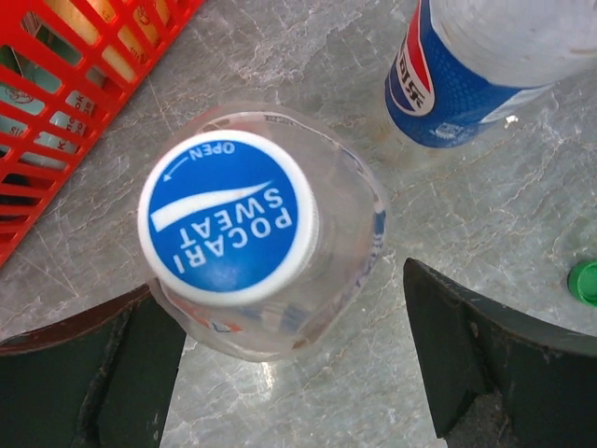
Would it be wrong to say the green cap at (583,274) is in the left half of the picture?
yes
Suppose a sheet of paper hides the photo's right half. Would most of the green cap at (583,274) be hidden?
yes
